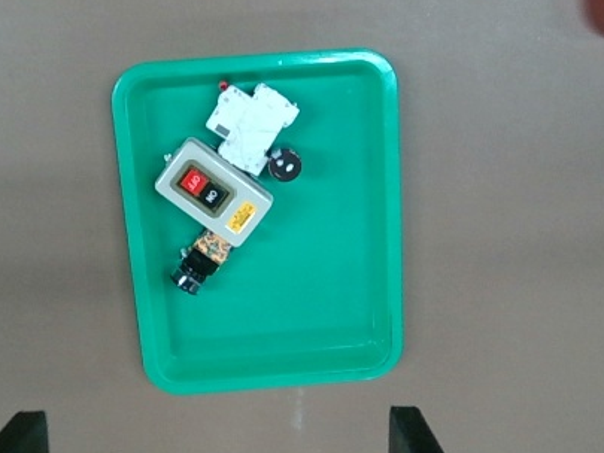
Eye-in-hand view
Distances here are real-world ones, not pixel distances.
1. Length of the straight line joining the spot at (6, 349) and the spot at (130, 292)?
0.147 m
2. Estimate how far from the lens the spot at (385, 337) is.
0.613 m
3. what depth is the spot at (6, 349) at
0.588 m
